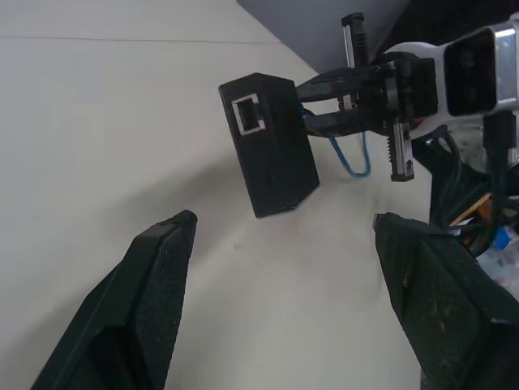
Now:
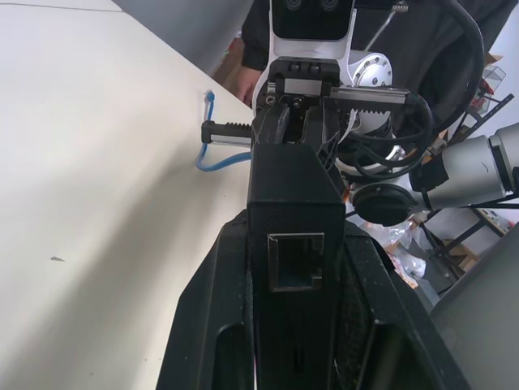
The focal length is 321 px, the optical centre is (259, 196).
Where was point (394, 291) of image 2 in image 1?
on the gripper
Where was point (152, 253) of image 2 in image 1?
[304, 255]
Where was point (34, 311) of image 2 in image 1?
[221, 280]
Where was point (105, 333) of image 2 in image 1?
[268, 314]
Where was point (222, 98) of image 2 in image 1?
hidden
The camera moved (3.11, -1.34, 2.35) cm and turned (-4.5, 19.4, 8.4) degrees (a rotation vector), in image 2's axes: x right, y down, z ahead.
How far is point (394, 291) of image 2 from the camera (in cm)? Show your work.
Same point in image 1: it moves with the camera, so can't triangulate
Depth ~ 6.1 cm
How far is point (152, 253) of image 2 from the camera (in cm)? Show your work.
Same point in image 1: (304, 255)
Lens distortion: small
With the camera's turn undone = (304, 255) rotated by (4.5, -19.4, -8.4) degrees = (201, 230)
Shift in x = 201 - 152 = 49 px
Pixels from centre = 201 - 259 = -58 px
Depth = (focal length * move right - pixels from centre * move ahead) / shift = (321 * 3.11 - (-58) * 2.35) / 49 = (998.31 - (-136.3)) / 49 = 1134.61 / 49 = 23.2 cm
